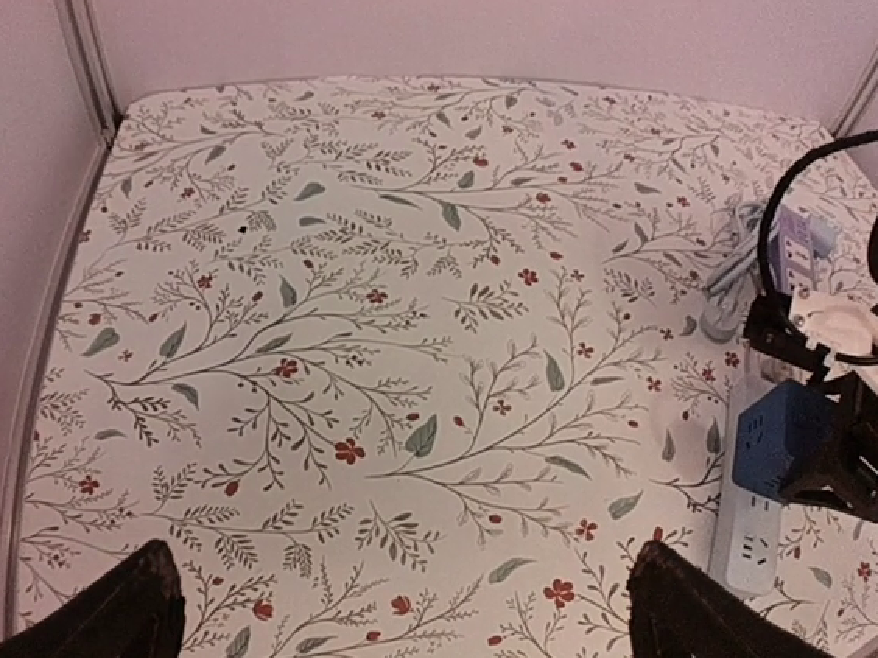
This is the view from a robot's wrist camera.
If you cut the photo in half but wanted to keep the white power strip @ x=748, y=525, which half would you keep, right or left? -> Right.
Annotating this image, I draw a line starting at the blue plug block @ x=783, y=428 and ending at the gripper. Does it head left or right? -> Left.
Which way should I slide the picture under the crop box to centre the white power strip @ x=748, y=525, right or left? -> Left.
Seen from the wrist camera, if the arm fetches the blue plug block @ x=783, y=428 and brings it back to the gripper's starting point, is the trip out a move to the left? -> No.
